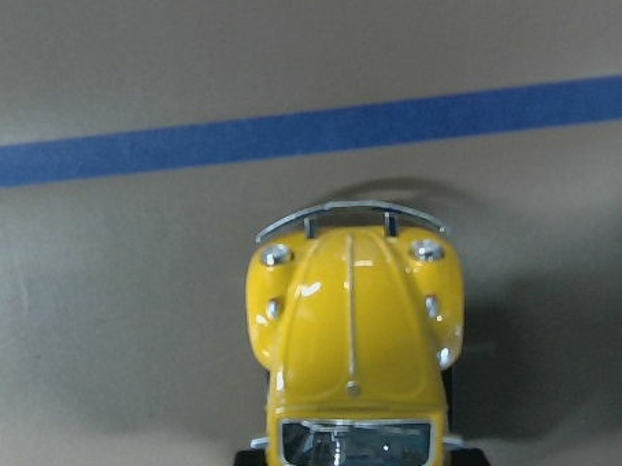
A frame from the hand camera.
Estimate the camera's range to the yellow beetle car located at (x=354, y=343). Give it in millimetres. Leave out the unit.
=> 129
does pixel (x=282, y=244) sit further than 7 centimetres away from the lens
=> Yep.
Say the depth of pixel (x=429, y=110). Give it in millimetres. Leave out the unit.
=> 154
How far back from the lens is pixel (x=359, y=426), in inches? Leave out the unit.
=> 5.0
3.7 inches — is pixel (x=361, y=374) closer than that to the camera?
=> Nope.
